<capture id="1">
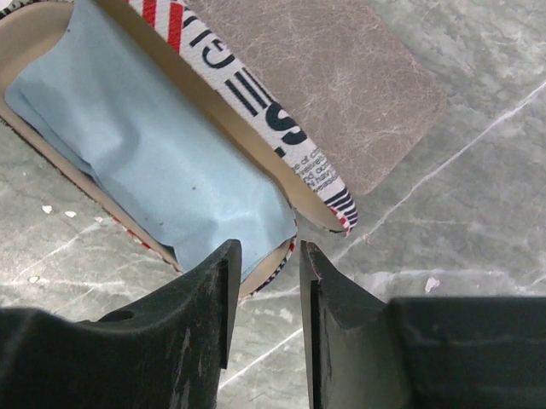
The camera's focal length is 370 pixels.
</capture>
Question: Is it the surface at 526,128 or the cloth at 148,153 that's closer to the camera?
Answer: cloth at 148,153

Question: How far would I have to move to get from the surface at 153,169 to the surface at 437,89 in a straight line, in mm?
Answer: 137

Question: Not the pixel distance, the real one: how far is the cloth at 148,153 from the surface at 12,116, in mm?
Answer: 55

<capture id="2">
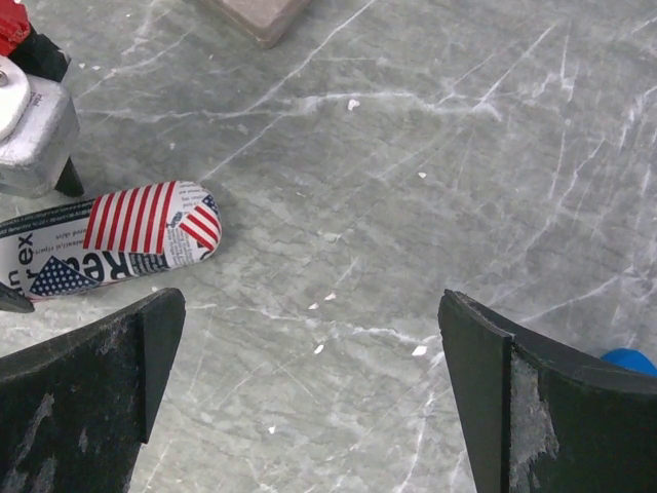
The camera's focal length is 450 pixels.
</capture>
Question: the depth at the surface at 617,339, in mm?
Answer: 344

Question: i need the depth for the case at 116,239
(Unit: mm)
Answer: 292

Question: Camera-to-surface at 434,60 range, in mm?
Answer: 351

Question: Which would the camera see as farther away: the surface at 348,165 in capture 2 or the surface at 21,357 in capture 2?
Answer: surface at 348,165 in capture 2

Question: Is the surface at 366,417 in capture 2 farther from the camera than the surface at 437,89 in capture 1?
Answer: Yep.

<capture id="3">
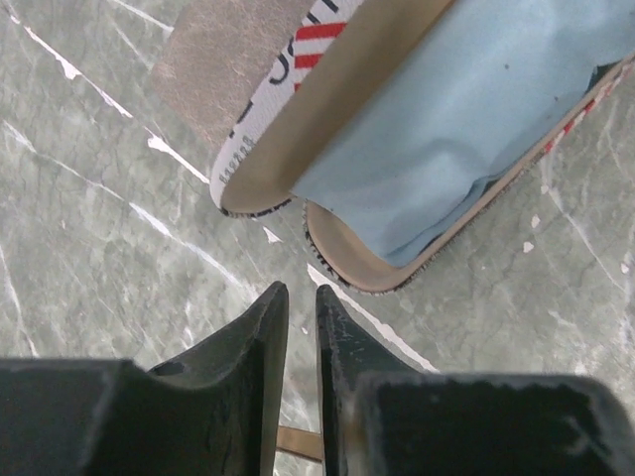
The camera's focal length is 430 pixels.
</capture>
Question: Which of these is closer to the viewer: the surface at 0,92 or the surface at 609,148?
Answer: surface at 609,148

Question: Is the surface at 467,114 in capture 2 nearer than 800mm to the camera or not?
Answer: Yep.

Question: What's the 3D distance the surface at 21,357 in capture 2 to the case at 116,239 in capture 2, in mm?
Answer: 220

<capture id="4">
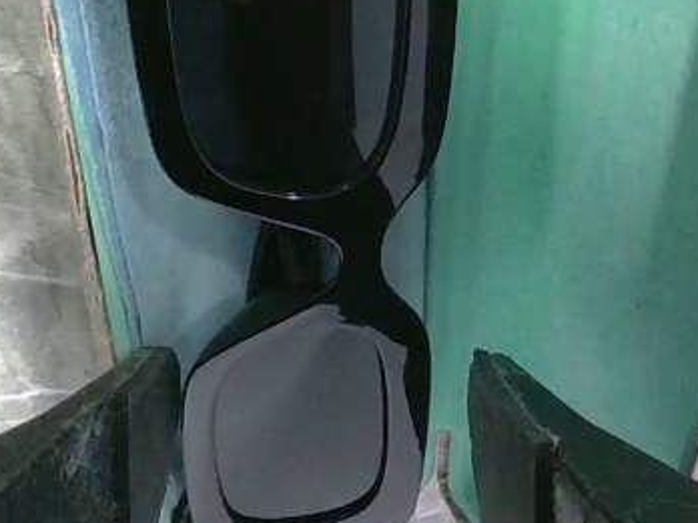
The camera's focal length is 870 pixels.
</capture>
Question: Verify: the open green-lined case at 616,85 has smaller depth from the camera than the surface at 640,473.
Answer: Nope.

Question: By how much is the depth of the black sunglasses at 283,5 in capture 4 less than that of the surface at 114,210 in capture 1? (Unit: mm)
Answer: 51

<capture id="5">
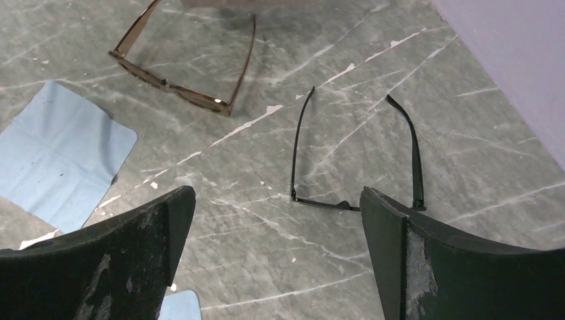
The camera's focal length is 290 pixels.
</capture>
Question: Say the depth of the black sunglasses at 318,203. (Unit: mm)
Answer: 335

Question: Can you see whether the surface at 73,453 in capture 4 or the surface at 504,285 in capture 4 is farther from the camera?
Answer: surface at 504,285 in capture 4

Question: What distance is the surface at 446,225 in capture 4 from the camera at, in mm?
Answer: 145

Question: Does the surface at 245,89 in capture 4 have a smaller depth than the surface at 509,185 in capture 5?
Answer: Yep.

